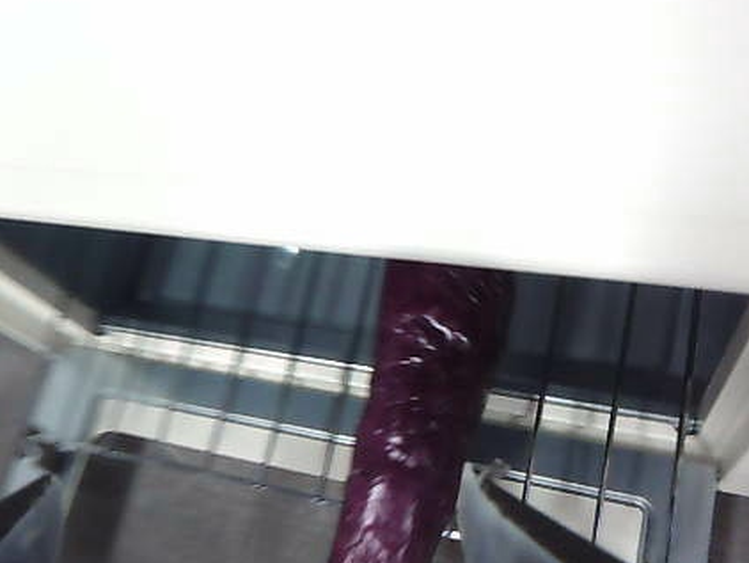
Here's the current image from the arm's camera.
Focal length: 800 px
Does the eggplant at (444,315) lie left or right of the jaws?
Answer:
right
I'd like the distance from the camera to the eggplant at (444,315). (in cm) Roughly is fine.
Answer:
25 centimetres
